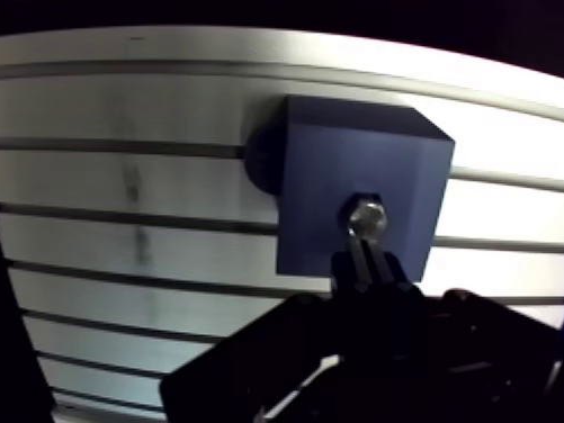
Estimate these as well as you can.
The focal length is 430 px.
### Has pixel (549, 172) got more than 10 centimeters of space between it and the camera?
Yep.

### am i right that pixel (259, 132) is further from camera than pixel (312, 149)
Yep.

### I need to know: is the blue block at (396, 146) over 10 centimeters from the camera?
Yep.

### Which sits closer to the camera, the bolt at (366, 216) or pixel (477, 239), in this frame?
The bolt at (366, 216).

